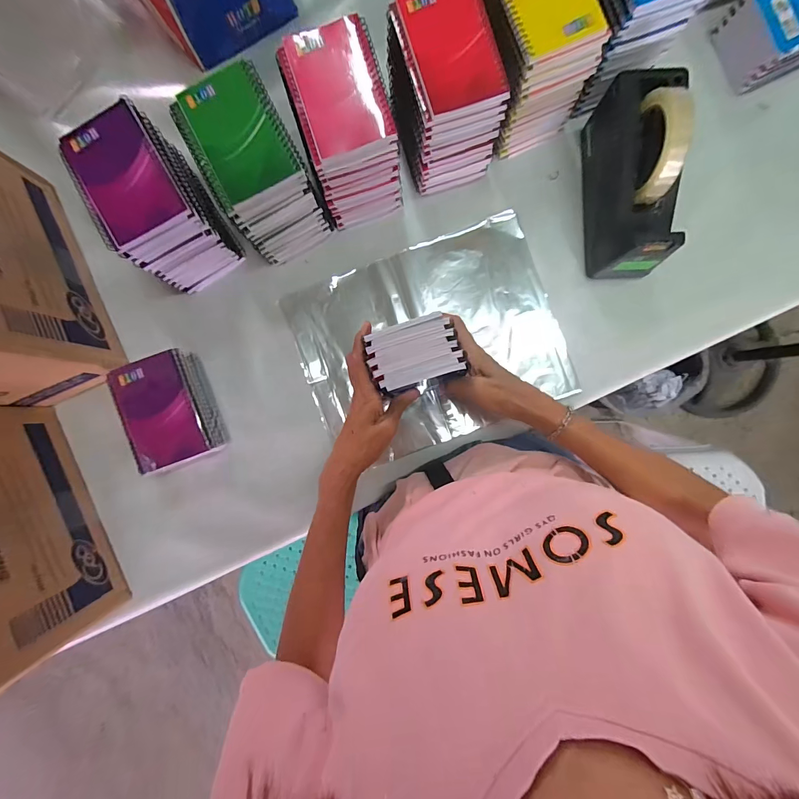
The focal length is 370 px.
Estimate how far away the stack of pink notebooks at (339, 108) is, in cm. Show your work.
Endpoints: (317, 26), (378, 217)
Actual size ≈ 23.2 cm
Size in the image = sqrt((378 - 317)^2 + (217 - 26)^2) = 201 px
Depth = focal length * actual size / size in the image = 370 * 23.2 / 201 = 42.7 cm
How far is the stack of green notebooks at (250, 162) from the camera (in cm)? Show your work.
Endpoints: (205, 76), (297, 256)
Actual size ≈ 23.5 cm
Size in the image = sqrt((297 - 205)^2 + (256 - 76)^2) = 202 px
Depth = focal length * actual size / size in the image = 370 * 23.5 / 202 = 43.0 cm
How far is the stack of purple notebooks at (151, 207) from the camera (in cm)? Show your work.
Endpoints: (92, 118), (202, 289)
Actual size ≈ 23.7 cm
Size in the image = sqrt((202 - 92)^2 + (289 - 118)^2) = 203 px
Depth = focal length * actual size / size in the image = 370 * 23.7 / 203 = 43.2 cm
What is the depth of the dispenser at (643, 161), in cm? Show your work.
Endpoints: (637, 70), (637, 278)
Actual size ≈ 24.1 cm
Size in the image = 278 - 70 = 208 px
Depth = focal length * actual size / size in the image = 370 * 24.1 / 208 = 42.9 cm
